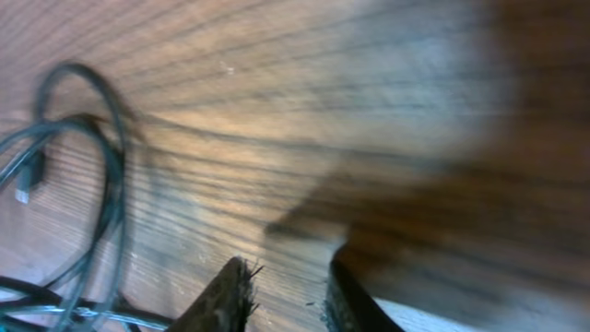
Input: Compute the distance from the fingertips to the black plug. [millimeters] Use a full sentence.
Output: Distance from the claw tips to the black plug is estimated at 214 mm.
